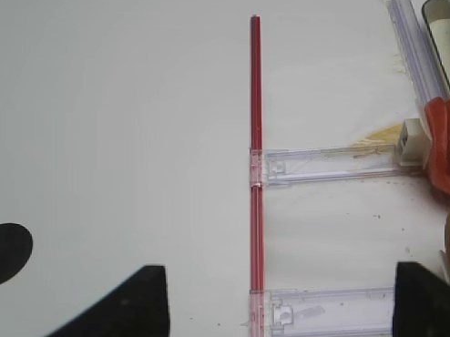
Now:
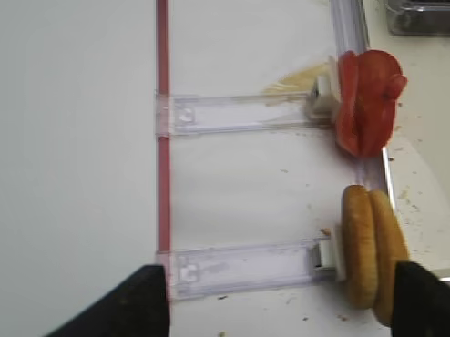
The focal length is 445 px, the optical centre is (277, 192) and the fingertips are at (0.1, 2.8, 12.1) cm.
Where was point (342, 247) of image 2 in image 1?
out of view
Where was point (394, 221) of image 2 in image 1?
out of view
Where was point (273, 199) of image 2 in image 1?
[368, 242]
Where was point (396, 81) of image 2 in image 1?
out of view
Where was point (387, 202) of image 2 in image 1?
out of view
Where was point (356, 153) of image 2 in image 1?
out of view
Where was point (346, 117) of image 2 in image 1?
[439, 155]
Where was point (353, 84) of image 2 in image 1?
[443, 122]
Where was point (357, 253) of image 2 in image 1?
out of view
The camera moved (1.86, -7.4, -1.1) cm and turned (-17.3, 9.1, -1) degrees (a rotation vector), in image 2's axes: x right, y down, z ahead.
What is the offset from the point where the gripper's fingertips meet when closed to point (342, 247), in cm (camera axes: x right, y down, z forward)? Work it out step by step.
In image 1: out of view, so can't triangulate
Depth ≈ 31.1 cm
Right of the camera = (x - centre x) · depth / focal length = (342 - 277) · 31.1 / 445 = 4.5 cm
Down from the camera = (y - centre y) · depth / focal length = (247 - 192) · 31.1 / 445 = 3.8 cm
Offset = (right, down, depth) - fingertips = (4.5, 3.8, 31.1) - (0.1, 2.8, 12.1) = (4.4, 1.0, 19.0) cm
Between the fingers? no
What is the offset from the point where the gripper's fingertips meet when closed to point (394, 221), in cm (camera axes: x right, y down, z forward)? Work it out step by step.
In image 1: out of view, so can't triangulate
Depth ≈ 28.3 cm
Right of the camera = (x - centre x) · depth / focal length = (394 - 277) · 28.3 / 445 = 7.4 cm
Down from the camera = (y - centre y) · depth / focal length = (221 - 192) · 28.3 / 445 = 1.8 cm
Offset = (right, down, depth) - fingertips = (7.4, 1.8, 28.3) - (0.1, 2.8, 12.1) = (7.3, -1.0, 16.2) cm
Between the fingers? no
